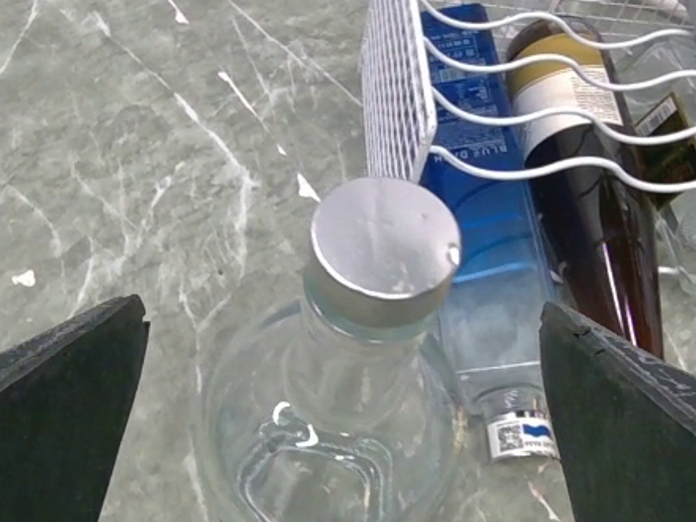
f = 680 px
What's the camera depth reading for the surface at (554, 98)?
43.3 centimeters
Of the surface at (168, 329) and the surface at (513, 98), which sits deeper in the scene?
the surface at (513, 98)
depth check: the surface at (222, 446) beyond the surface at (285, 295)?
no
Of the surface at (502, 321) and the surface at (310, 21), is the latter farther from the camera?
yes
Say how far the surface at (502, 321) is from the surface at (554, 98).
14.9 centimeters
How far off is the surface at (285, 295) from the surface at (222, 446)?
19.4 centimeters
